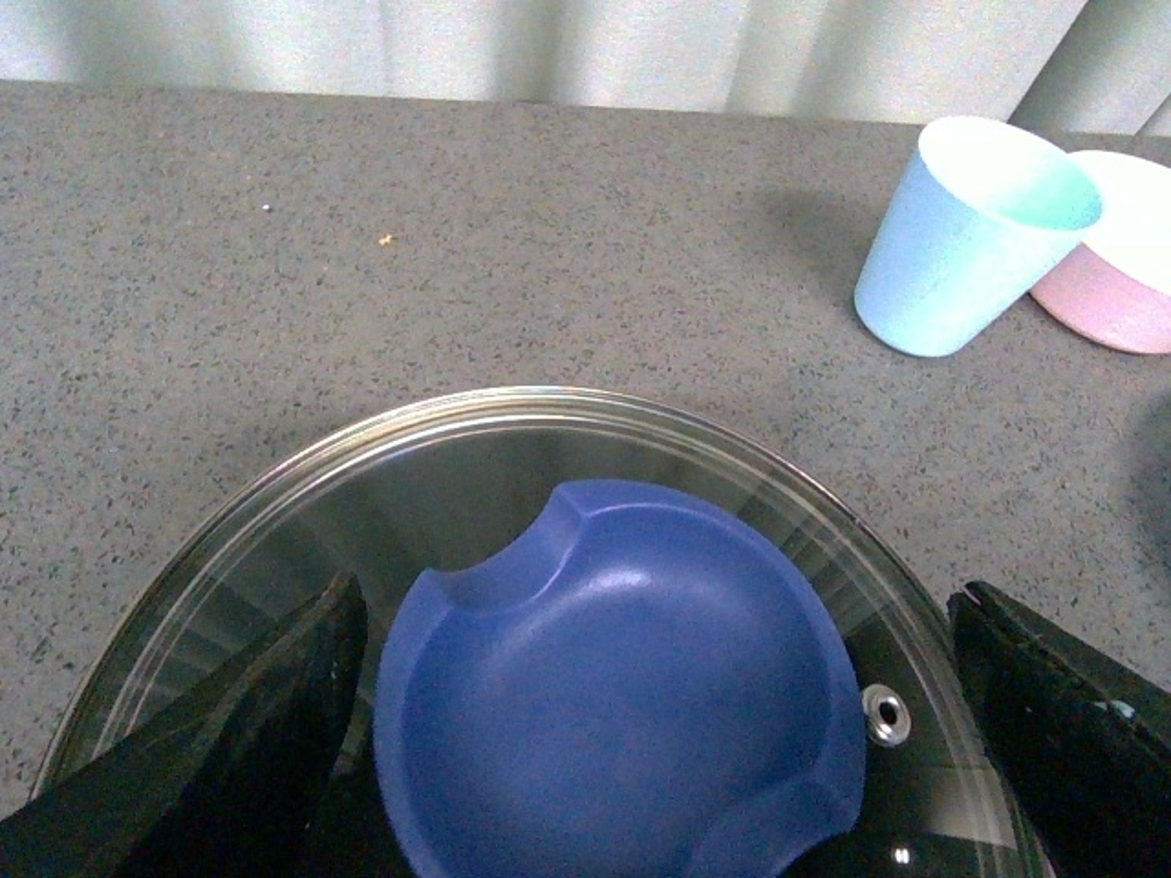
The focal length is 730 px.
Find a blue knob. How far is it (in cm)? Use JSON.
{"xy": [612, 685], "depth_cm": 9.3}
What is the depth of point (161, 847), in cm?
6.1
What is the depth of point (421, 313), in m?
0.300
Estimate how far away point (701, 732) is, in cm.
9.0
